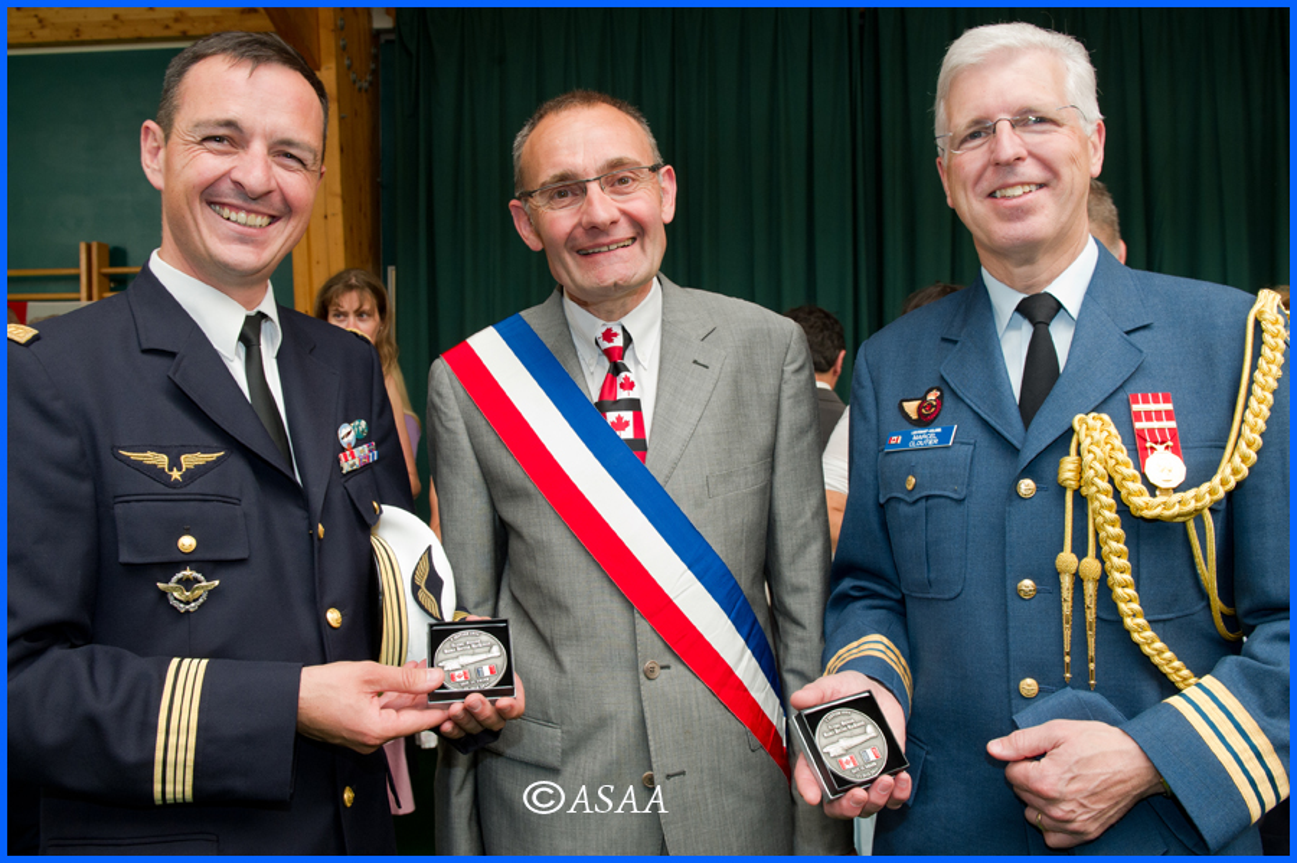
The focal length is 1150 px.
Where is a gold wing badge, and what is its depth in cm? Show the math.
Pixel: (166, 463)
Endpoints: (118, 457), (214, 466)
Size in the image = √((214 − 118)² + (466 − 457)²) = 96 px
True size ≈ 8.1 cm
Depth = focal length × true size / size in the image = 1150 × 8.1 / 96 = 97.0 cm
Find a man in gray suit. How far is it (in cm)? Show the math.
Pixel: (572, 540)
Endpoints: (595, 97), (659, 852)
Size in the image = √((659 − 595)² + (852 − 97)²) = 758 px
True size ≈ 79.4 cm
Depth = focal length × true size / size in the image = 1150 × 79.4 / 758 = 120.5 cm
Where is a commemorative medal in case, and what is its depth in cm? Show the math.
Pixel: (848, 744)
Endpoints: (796, 713), (898, 772)
Size in the image = √((898 − 796)² + (772 − 713)²) = 118 px
True size ≈ 9.9 cm
Depth = focal length × true size / size in the image = 1150 × 9.9 / 118 = 96.5 cm
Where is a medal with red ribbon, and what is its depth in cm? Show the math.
Pixel: (1157, 438)
Endpoints: (1146, 392), (1169, 490)
Size in the image = √((1169 − 1146)² + (490 − 392)²) = 101 px
True size ≈ 8.6 cm
Depth = focal length × true size / size in the image = 1150 × 8.6 / 101 = 97.9 cm
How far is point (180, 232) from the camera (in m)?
1.04
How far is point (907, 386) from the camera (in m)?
1.13
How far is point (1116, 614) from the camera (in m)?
0.98
